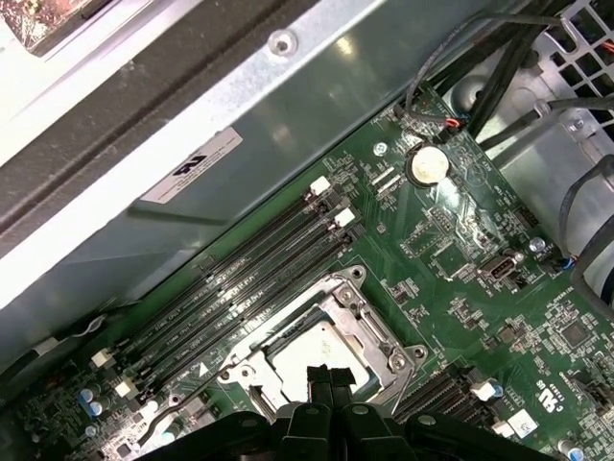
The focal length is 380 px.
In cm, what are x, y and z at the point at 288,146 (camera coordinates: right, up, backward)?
(-0.8, 3.6, -15.1)

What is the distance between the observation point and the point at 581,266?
0.181 metres

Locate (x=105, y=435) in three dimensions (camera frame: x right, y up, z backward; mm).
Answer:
(-117, -115, -217)

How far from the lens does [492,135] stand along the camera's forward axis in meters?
0.221

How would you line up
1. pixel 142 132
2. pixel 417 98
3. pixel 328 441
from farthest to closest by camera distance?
1. pixel 417 98
2. pixel 328 441
3. pixel 142 132

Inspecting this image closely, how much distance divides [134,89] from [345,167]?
0.515 ft

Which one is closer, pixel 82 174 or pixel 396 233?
pixel 82 174

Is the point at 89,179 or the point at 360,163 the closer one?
the point at 89,179

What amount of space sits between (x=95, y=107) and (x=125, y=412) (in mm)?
209

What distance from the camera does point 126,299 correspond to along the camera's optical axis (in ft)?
0.663

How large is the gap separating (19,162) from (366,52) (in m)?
0.095

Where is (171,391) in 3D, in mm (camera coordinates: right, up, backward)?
(-77, -89, -215)

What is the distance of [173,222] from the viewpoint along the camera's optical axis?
0.134 metres

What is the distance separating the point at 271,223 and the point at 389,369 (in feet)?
0.335

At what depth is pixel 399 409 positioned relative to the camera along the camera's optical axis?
207 mm

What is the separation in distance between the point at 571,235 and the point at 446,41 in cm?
13.6

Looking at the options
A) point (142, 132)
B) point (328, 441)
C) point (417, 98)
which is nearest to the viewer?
point (142, 132)

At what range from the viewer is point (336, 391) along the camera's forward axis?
0.429 ft

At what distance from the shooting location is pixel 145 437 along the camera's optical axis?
216mm

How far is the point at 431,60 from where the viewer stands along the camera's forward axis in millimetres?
169

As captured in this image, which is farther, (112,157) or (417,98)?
(417,98)

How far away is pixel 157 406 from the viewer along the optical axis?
0.210m
